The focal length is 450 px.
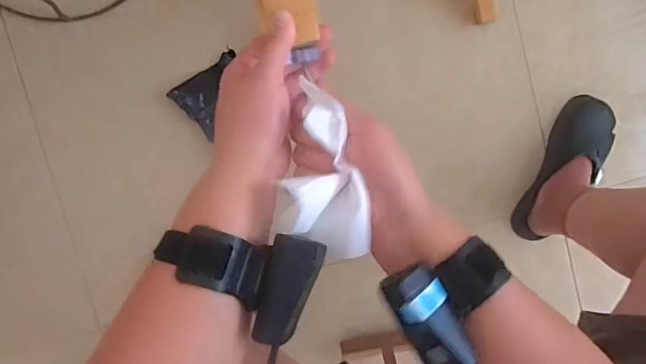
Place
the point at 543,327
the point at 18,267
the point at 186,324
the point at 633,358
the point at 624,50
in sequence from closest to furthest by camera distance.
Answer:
1. the point at 186,324
2. the point at 543,327
3. the point at 633,358
4. the point at 18,267
5. the point at 624,50

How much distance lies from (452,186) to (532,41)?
0.277 m

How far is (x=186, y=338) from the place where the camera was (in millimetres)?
272

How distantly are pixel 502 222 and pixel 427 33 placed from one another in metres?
0.351

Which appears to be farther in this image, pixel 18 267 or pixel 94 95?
pixel 18 267

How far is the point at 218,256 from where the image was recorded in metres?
0.278

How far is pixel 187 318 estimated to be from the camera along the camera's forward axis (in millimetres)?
275

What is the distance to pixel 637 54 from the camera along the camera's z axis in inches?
80.63

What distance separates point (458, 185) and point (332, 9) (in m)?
0.371

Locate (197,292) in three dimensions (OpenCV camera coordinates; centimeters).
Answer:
(-7.7, 6.8, 27.8)

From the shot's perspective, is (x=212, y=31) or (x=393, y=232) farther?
(x=212, y=31)

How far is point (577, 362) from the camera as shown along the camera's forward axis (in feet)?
0.954

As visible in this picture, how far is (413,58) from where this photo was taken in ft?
2.598

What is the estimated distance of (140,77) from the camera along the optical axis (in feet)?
2.527

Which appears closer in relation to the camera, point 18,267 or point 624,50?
point 18,267

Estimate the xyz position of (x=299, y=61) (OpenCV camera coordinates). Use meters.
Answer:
(-0.018, -0.093, 0.348)

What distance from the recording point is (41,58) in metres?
0.749

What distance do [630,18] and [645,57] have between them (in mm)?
189

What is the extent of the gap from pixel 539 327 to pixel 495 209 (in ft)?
1.604

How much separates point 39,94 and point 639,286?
34.54 inches

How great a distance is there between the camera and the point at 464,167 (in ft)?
2.531

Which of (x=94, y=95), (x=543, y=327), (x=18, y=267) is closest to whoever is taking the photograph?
(x=543, y=327)

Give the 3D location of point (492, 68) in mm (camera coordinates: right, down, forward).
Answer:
(291, -194, 775)
